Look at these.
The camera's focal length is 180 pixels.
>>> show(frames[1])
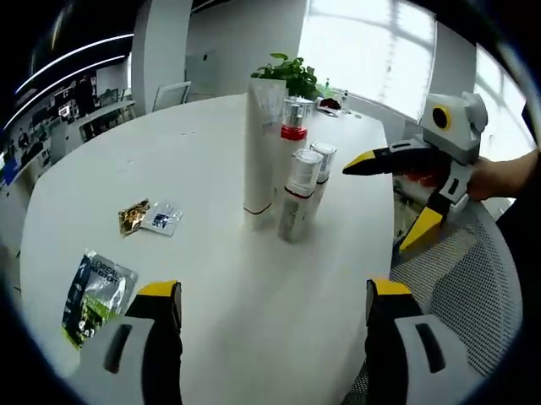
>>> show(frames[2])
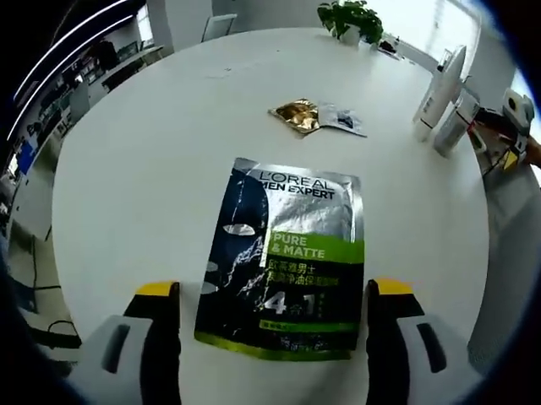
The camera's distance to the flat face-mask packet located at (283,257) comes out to 4.8 in.
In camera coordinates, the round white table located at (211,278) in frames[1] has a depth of 7.2 in.
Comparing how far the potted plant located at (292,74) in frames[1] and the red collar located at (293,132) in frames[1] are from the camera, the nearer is the red collar.
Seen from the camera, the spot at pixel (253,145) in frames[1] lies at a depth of 6.4 in.
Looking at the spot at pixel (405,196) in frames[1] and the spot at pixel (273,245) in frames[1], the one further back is the spot at pixel (405,196) in frames[1].
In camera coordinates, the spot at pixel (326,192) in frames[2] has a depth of 5.9 in.
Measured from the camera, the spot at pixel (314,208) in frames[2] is 5.6 in away.
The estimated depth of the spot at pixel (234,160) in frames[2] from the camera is 6.6 in.
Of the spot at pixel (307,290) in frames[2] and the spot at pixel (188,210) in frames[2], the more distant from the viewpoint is the spot at pixel (188,210) in frames[2].
